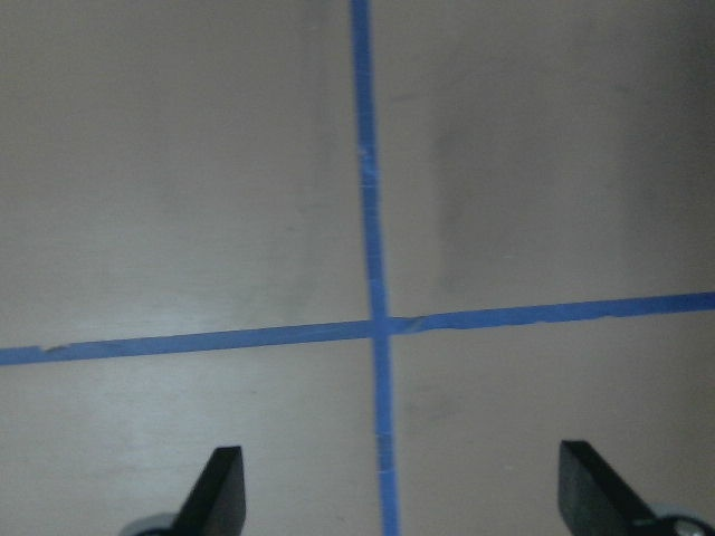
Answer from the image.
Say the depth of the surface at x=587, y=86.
Approx. 26.7 centimetres
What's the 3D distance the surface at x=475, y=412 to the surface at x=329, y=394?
Approx. 8.3 centimetres
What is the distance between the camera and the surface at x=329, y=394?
Approx. 29.4 centimetres
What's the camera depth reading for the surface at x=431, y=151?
Approx. 27.3 centimetres
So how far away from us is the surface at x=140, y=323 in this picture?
Approx. 29.0 centimetres
